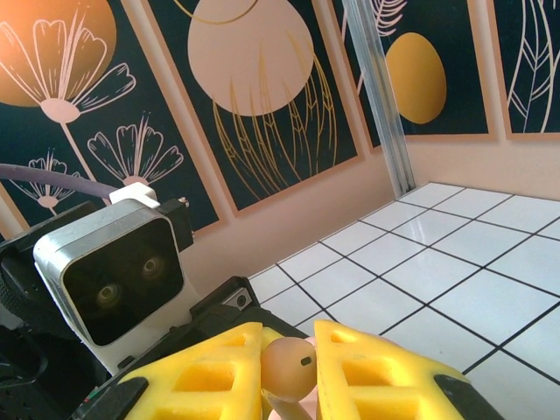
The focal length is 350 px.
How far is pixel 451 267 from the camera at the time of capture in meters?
0.486

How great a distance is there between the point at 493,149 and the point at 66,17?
75.6 cm

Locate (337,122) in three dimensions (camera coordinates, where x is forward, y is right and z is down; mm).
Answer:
(772, 129, -203)

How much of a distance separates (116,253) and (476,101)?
651mm

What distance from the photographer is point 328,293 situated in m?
0.536

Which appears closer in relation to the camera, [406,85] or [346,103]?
[406,85]

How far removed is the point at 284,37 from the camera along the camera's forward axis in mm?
696

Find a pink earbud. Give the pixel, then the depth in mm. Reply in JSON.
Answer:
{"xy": [290, 366], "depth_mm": 86}

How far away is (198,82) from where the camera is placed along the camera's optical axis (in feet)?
2.148

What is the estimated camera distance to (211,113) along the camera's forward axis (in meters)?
0.675

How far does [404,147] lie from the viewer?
2.651 ft

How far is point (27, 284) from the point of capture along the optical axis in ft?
0.562

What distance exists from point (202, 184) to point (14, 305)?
0.532 metres

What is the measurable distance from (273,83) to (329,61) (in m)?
0.137

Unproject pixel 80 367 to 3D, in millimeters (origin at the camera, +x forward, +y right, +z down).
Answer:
(221, -129, 99)

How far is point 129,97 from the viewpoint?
61.7cm

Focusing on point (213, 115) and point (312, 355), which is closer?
point (312, 355)

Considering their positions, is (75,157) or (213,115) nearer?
(75,157)
